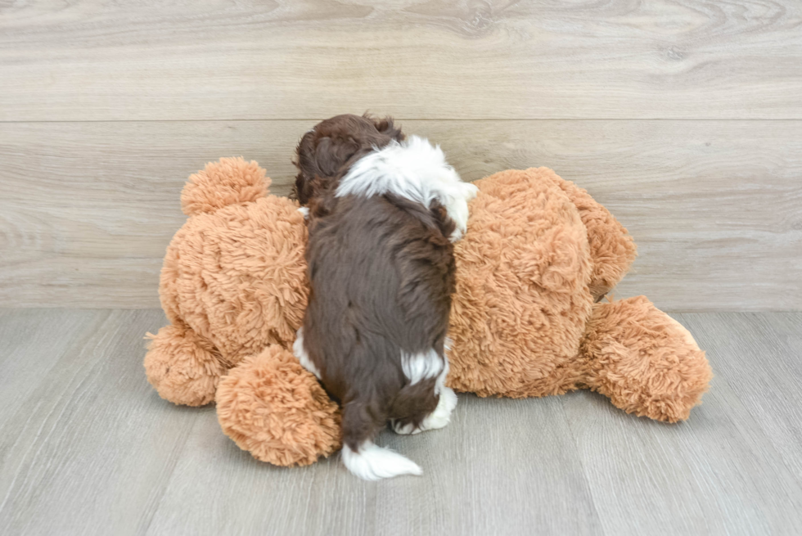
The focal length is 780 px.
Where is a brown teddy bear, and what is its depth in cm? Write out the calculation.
Position in the image: (493, 310)
Opposite edges: (165, 310), (689, 335)
Span in the image = √((689 − 165)² + (335 − 310)²) = 525 px
Physical span ≈ 45.6 cm
Depth = focal length × physical span / span in the image = 780 × 45.6 / 525 = 67.7 cm
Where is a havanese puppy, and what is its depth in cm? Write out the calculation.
Position in the image: (379, 280)
Opposite edges: (374, 120), (386, 476)
Span in the image = √((386 − 374)² + (476 − 120)²) = 356 px
Physical span ≈ 28.5 cm
Depth = focal length × physical span / span in the image = 780 × 28.5 / 356 = 62.4 cm
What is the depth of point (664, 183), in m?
0.800
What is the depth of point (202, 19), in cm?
74.1
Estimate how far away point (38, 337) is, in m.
0.830
